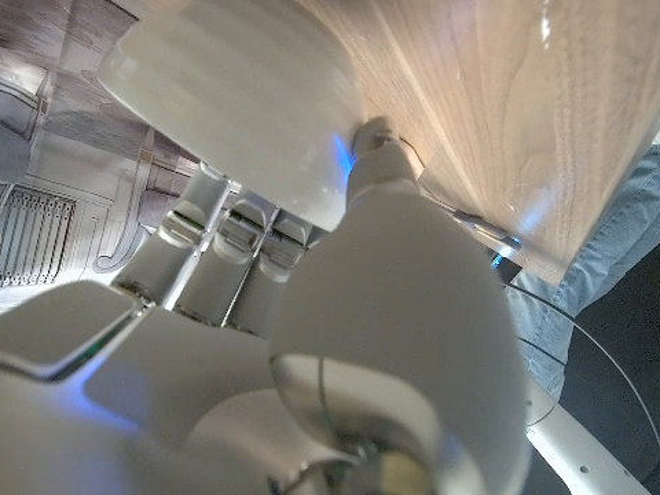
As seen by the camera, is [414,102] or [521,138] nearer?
[521,138]

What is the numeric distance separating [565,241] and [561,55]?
29.1cm

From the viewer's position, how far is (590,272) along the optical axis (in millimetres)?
1058

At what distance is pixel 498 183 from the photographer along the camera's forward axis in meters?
0.306

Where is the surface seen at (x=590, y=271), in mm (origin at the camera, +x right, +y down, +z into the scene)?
(779, 70, 1058)

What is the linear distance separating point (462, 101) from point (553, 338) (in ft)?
3.839

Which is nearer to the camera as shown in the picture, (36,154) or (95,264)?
(36,154)

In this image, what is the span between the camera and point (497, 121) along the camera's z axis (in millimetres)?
194

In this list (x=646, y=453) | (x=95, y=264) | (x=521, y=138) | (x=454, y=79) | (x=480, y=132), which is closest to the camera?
(x=454, y=79)

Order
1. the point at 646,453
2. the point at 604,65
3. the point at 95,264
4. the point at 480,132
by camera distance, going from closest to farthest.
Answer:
the point at 604,65 → the point at 480,132 → the point at 95,264 → the point at 646,453

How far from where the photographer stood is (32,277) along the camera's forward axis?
0.514 metres

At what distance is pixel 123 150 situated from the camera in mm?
584

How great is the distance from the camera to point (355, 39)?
0.197 metres

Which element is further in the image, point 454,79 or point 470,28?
point 454,79

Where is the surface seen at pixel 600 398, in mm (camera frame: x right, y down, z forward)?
(873, 460, 1138)

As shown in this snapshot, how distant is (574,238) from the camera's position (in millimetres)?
331

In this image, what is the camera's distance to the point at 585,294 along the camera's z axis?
1.074 metres

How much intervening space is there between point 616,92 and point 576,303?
1194mm

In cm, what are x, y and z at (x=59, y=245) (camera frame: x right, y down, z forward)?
(-53.8, -0.4, 53.4)

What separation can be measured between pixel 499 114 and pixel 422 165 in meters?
0.241

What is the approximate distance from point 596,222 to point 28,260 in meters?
0.812

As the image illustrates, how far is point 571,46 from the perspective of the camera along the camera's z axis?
11.5cm

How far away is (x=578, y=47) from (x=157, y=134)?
70.6 centimetres
